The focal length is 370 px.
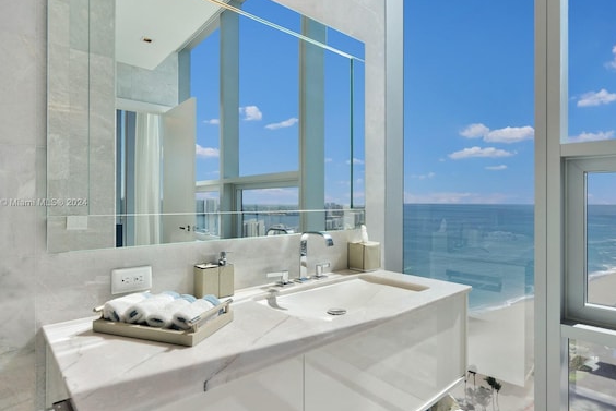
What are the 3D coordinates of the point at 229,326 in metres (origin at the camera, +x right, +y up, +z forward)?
(-0.21, -0.32, 0.97)

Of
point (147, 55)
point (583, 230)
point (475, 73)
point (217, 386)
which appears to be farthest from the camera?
point (475, 73)

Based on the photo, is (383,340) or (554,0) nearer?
(383,340)

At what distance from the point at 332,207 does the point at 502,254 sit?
81cm

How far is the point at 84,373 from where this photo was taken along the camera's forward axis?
69 cm

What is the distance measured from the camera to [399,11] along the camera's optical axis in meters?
2.12

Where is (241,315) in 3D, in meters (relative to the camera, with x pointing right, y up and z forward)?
(-0.19, -0.32, 1.06)

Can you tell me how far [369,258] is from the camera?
1.77m

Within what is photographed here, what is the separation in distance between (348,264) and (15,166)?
1.39 meters

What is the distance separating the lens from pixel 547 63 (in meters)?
1.54

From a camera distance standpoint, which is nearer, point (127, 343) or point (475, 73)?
point (127, 343)

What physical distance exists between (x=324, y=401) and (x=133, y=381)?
0.52m

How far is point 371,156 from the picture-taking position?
6.44ft

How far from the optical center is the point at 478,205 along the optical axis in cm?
183

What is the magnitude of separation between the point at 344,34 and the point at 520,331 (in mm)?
1606

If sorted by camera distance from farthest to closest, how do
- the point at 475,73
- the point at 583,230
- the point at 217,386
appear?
1. the point at 475,73
2. the point at 583,230
3. the point at 217,386

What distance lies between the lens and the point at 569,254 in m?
1.54

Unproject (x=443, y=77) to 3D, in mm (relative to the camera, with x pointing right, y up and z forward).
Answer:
(707, 667, 1934)

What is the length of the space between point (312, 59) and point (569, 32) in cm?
106

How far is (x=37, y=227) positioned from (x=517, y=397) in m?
1.97

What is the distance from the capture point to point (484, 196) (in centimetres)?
180

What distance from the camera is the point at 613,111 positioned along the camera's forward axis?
1.44 m

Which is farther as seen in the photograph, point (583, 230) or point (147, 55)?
point (583, 230)
